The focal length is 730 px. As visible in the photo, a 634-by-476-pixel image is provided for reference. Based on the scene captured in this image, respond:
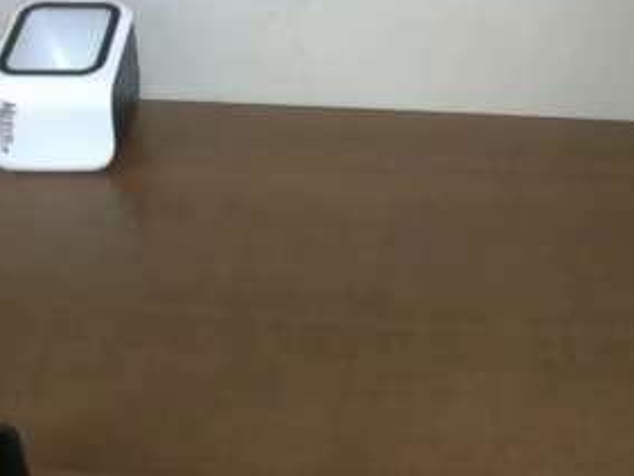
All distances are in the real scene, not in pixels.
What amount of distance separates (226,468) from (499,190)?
28.2cm

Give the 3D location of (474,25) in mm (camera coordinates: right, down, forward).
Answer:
(128, -171, 575)

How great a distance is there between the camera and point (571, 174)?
51.9 centimetres

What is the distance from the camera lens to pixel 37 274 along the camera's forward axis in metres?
0.429

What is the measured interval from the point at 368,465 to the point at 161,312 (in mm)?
146

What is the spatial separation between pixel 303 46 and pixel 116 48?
5.94 inches

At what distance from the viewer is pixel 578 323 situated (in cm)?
37.9

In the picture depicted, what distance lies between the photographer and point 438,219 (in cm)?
47.1

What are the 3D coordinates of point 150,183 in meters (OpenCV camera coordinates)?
(-0.113, -0.038, 0.515)

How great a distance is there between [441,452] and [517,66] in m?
0.378

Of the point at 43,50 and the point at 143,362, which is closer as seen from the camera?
the point at 143,362

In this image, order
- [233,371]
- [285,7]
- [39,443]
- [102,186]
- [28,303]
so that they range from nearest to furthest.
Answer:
[39,443], [233,371], [28,303], [102,186], [285,7]

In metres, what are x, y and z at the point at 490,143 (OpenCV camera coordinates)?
(0.137, -0.075, 0.565)

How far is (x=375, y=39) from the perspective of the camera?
0.593 metres

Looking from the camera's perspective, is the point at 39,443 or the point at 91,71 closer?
the point at 39,443

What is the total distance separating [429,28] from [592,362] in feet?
1.075

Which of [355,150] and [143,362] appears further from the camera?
[355,150]

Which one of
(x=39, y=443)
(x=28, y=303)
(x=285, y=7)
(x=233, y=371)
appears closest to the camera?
(x=39, y=443)

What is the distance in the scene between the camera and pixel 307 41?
0.602 m

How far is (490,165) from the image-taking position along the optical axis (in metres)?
0.531

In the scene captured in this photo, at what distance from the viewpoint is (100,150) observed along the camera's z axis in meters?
0.519

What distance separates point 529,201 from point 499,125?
12.7cm

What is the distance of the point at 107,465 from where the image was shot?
0.313 m
